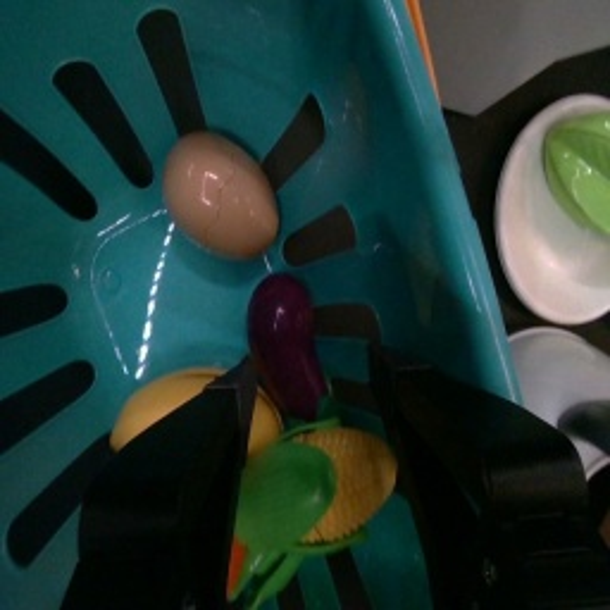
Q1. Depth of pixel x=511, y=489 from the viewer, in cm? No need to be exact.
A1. 7 centimetres

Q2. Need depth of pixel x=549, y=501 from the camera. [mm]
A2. 71 millimetres

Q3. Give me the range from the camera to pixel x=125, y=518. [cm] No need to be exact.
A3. 7 centimetres

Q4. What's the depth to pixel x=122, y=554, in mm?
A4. 69 millimetres

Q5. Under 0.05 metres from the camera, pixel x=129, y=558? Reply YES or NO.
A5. NO

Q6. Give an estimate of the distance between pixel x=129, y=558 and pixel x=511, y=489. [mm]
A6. 73 millimetres

